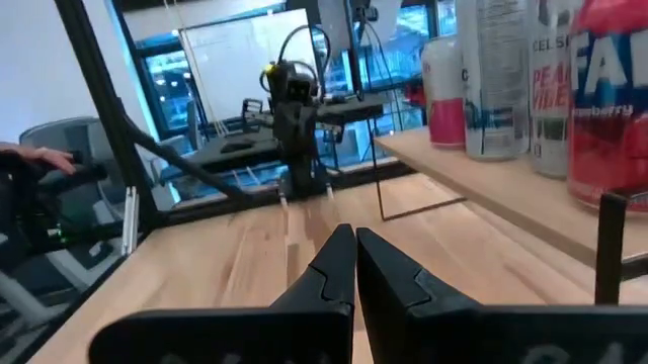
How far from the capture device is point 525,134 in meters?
0.304

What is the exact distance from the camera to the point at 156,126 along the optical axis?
3.631 metres

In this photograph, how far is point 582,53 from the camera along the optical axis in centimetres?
17.2

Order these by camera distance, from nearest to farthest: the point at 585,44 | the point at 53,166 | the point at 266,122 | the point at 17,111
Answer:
the point at 585,44, the point at 266,122, the point at 53,166, the point at 17,111

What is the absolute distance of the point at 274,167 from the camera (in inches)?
46.36

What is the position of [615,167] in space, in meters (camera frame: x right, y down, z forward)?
(0.149, -0.008, 0.171)

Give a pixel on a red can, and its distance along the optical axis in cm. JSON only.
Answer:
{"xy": [608, 101], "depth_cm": 16.5}

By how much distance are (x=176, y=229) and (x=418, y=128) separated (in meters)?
0.562

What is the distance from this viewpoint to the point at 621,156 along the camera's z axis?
16.7 cm

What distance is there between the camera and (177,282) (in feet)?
1.657

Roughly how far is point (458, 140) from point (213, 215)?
0.592 m

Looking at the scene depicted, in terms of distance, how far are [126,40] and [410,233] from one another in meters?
3.999

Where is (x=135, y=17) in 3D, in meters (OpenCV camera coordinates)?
(-2.024, -1.705, 3.359)

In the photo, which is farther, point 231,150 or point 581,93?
point 231,150

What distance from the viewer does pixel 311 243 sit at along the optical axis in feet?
1.794

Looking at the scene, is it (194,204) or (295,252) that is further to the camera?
(194,204)

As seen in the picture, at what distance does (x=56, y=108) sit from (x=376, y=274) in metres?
3.371

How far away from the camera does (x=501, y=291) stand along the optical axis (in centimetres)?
35.4
